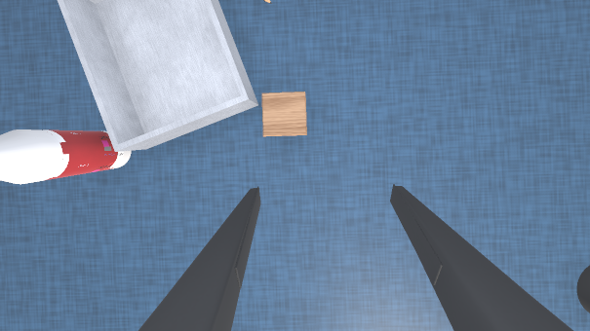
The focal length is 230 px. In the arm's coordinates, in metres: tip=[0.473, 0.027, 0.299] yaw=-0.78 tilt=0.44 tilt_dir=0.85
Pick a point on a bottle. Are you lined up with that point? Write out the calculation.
Bottle: at (52, 155)
Going straight down, the gripper lands at: (314, 152)
Error right in the image ≈ -0.293 m
Error up in the image ≈ 0.011 m
Image right, in the arm's axes = (cos(yaw), sin(yaw)) = (cos(-0.78), sin(-0.78)) = (0.711, -0.703)
Image up, in the arm's axes = (-sin(yaw), cos(yaw)) = (0.703, 0.711)
Move = error right × image right + error up × image up = -0.293 × (0.711, -0.703) + 0.011 × (0.703, 0.711) = (-0.201, 0.214) m
Target = tip + move = (0.473, 0.027) + (-0.201, 0.214) = (0.272, 0.241) m
Distance to move = √((-0.201)² + 0.214²) = 0.294 m
Lined up (within 0.02 m)? 0.294 ≥ 0.02, so no
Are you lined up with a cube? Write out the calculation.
Cube: at (284, 114)
Going straight down, the gripper lands at: (314, 152)
Error right in the image ≈ -0.040 m
Error up in the image ≈ 0.056 m
Image right, in the arm's axes = (cos(yaw), sin(yaw)) = (cos(-0.78), sin(-0.78)) = (0.711, -0.703)
Image up, in the arm's axes = (-sin(yaw), cos(yaw)) = (0.703, 0.711)
Move = error right × image right + error up × image up = -0.040 × (0.711, -0.703) + 0.056 × (0.703, 0.711) = (0.011, 0.068) m
Target = tip + move = (0.473, 0.027) + (0.011, 0.068) = (0.484, 0.095) m
Distance to move = √(0.011² + 0.068²) = 0.069 m
Lined up (within 0.02 m)? 0.069 ≥ 0.02, so no
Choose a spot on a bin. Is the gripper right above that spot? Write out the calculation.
Bin: at (153, 40)
Going straight down, the gripper lands at: (314, 152)
Error right in the image ≈ -0.251 m
Error up in the image ≈ 0.182 m
Image right, in the arm's axes = (cos(yaw), sin(yaw)) = (cos(-0.78), sin(-0.78)) = (0.711, -0.703)
Image up, in the arm's axes = (-sin(yaw), cos(yaw)) = (0.703, 0.711)
Move = error right × image right + error up × image up = -0.251 × (0.711, -0.703) + 0.182 × (0.703, 0.711) = (-0.051, 0.306) m
Target = tip + move = (0.473, 0.027) + (-0.051, 0.306) = (0.422, 0.333) m
Distance to move = √((-0.051)² + 0.306²) = 0.310 m
Lined up (within 0.02 m)? 0.310 ≥ 0.02, so no
